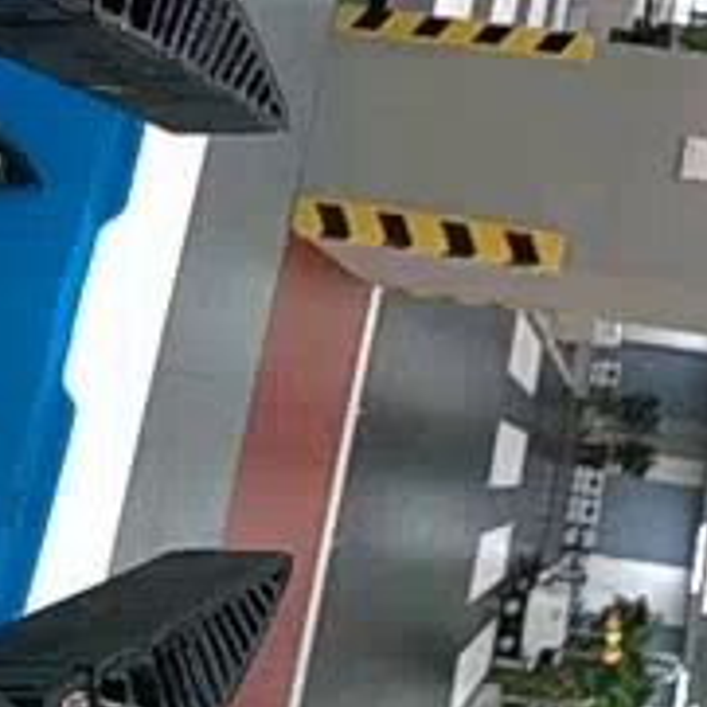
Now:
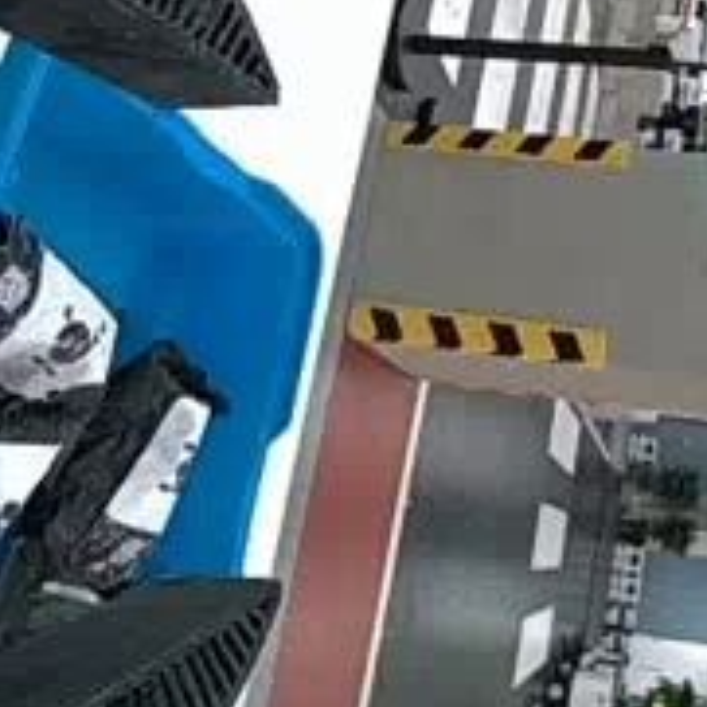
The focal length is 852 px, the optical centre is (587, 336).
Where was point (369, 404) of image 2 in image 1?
[316, 308]
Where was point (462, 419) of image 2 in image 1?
[418, 330]
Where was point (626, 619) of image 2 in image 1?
[584, 539]
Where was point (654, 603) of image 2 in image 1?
[612, 525]
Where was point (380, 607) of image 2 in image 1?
[330, 519]
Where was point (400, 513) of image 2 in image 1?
[350, 424]
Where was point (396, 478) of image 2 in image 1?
[346, 388]
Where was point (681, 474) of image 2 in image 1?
[642, 399]
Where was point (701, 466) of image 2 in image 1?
[662, 392]
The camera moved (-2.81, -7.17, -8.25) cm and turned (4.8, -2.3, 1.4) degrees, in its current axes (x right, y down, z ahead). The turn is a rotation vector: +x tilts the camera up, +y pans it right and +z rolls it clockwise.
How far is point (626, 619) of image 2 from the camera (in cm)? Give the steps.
In image 1: (584, 539)
Lens distortion: small
Without the rotation = (584, 539) rotated by (-4.8, 2.3, -1.4) degrees = (625, 616)
Shift in y = 616 - 619 = -3 px, too small to triangulate
Depth ≈ 1221.6 cm
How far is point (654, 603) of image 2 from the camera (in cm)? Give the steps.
In image 1: (612, 525)
Lens distortion: small
Without the rotation = (612, 525) rotated by (-4.8, 2.3, -1.4) degrees = (653, 601)
Shift in y = 601 - 603 = -2 px, too small to triangulate
Depth ≈ 1221.4 cm
